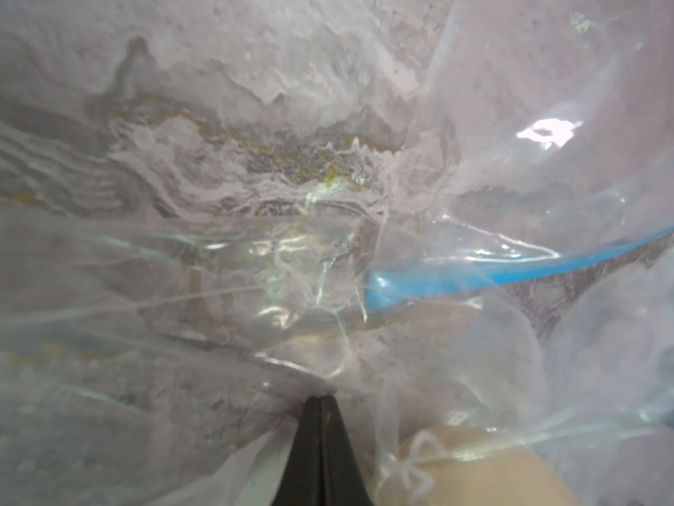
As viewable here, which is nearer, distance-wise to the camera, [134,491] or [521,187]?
[134,491]

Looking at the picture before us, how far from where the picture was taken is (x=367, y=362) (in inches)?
4.17

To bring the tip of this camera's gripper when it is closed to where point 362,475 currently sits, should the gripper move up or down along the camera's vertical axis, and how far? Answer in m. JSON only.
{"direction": "down", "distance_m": 0.032}

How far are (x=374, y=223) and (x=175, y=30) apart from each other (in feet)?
0.226

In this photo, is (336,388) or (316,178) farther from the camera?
(336,388)

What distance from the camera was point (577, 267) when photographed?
168 millimetres

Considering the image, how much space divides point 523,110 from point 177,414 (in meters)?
0.157

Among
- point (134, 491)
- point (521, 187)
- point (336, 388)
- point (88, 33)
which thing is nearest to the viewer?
point (88, 33)

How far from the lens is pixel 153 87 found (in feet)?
0.192

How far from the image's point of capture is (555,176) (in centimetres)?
13.8

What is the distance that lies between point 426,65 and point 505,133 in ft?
0.152

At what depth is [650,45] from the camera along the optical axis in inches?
6.03

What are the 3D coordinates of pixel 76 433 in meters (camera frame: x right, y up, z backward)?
(-0.063, -0.041, -0.065)

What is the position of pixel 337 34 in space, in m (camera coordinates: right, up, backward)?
(0.000, 0.055, -0.075)

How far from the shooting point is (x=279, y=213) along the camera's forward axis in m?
0.078

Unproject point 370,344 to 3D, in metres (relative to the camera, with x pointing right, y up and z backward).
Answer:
(0.012, -0.031, -0.105)

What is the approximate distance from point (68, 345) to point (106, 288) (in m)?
0.014

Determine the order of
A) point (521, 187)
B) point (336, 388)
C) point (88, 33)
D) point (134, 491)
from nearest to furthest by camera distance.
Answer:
point (88, 33)
point (134, 491)
point (336, 388)
point (521, 187)

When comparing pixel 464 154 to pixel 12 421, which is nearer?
pixel 12 421

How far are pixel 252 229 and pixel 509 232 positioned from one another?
0.371 ft

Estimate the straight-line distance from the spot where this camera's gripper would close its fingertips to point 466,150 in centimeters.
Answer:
10.0

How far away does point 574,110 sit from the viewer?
0.134m

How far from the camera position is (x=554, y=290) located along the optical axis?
0.161m

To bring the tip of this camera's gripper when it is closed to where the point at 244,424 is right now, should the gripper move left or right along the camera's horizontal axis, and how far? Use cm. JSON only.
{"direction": "left", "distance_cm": 2.3}

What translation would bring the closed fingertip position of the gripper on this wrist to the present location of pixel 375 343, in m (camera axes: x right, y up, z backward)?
(0.019, 0.018, -0.010)

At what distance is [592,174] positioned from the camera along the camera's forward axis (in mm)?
153

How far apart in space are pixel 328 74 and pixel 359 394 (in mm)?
100
